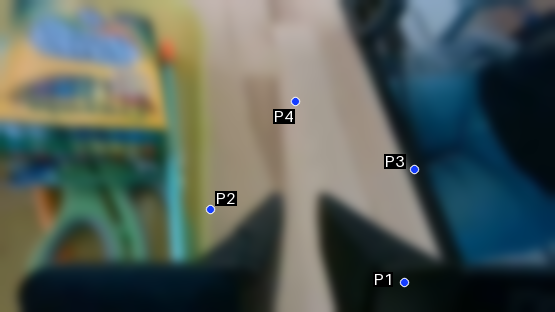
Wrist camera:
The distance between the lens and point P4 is 25.6 cm.
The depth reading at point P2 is 19.1 cm.
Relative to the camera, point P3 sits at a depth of 26.1 cm.
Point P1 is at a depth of 4.8 cm.
